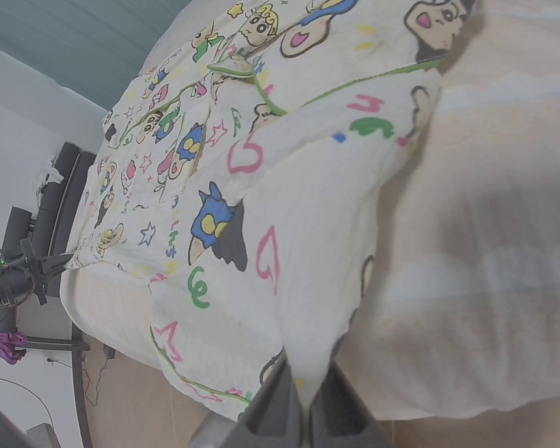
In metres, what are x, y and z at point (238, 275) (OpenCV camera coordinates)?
(-0.018, 0.022, 0.096)

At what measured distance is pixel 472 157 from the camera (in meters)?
0.067

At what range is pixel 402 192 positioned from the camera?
0.078 meters

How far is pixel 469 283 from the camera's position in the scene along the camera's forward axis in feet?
0.195

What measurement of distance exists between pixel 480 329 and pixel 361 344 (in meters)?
0.043

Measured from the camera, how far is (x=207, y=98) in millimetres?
176

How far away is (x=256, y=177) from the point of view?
0.088 metres

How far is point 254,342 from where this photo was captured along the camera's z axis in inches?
3.53

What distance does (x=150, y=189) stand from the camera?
0.601 ft

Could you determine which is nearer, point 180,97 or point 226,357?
point 226,357

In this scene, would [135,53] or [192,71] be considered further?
[135,53]

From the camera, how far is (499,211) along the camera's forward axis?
5.8cm

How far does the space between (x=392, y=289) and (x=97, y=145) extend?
245.8 cm

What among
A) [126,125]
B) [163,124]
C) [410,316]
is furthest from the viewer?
[126,125]

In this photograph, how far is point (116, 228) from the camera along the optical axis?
0.205m

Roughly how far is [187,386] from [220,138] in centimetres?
14.9

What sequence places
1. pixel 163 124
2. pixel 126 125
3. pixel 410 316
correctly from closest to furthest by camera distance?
pixel 410 316
pixel 163 124
pixel 126 125

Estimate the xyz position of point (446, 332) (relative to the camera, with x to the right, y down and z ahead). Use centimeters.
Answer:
(5.5, 3.6, 6.0)

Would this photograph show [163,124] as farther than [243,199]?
Yes

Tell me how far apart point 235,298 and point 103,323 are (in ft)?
0.782

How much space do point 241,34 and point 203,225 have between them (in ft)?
0.598

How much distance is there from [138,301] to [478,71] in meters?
0.263

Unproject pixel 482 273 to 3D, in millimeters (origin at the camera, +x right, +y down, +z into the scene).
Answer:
(67, 16, 58)
